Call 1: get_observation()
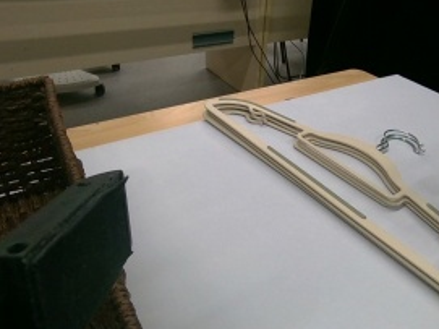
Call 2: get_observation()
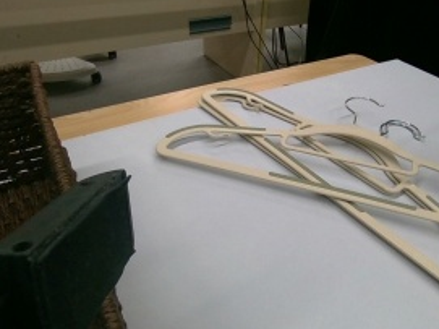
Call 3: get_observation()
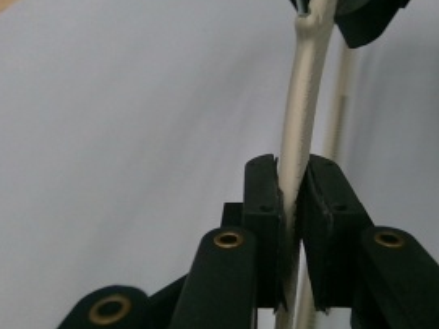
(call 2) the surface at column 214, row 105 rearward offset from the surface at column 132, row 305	215 millimeters.
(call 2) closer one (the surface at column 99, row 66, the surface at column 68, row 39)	The surface at column 68, row 39.
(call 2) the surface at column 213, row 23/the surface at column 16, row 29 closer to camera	The surface at column 16, row 29.
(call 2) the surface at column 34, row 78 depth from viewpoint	292 millimeters.
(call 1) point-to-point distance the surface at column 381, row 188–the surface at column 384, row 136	122 millimeters.
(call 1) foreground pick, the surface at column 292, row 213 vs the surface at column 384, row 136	The surface at column 292, row 213.
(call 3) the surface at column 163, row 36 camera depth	363 millimeters.
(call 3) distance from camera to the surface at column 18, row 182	280 millimeters.
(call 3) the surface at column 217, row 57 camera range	339 millimeters.
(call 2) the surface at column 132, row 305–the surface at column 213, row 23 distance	1514 millimeters.
